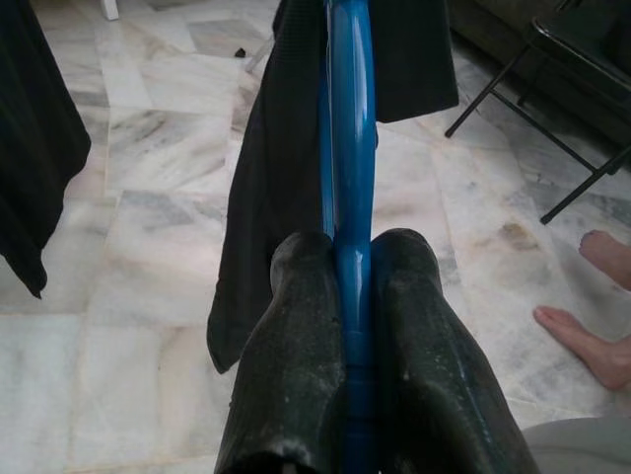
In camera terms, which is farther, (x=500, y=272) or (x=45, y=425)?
(x=500, y=272)

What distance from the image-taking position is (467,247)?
3.458ft

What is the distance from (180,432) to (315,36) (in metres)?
0.754

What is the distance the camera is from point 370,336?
0.074 m

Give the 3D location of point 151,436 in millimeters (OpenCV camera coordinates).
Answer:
(-291, 351, 701)

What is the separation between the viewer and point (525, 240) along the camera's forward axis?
3.625 feet

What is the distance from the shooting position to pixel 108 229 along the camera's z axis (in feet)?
2.955

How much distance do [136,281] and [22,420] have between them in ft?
0.988

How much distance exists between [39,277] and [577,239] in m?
1.357

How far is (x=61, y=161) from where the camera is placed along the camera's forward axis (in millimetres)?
846

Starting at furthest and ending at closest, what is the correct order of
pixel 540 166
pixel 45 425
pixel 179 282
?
pixel 540 166, pixel 179 282, pixel 45 425

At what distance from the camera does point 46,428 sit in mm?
680

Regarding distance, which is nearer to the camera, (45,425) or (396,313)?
(396,313)

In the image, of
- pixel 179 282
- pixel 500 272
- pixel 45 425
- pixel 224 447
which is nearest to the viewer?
pixel 224 447

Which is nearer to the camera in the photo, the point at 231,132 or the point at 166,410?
the point at 166,410

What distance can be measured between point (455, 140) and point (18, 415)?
1307mm

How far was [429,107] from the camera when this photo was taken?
17.3cm

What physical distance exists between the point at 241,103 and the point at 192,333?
2.383ft

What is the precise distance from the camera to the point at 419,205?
3.624 ft

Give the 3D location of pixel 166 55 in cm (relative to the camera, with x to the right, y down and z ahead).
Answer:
(-48.4, -60.1, 128.2)

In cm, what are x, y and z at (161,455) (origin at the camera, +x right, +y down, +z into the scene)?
(-26.9, 37.9, 69.0)

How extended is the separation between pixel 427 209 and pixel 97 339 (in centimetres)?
85.8

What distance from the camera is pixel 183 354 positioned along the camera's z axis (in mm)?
784
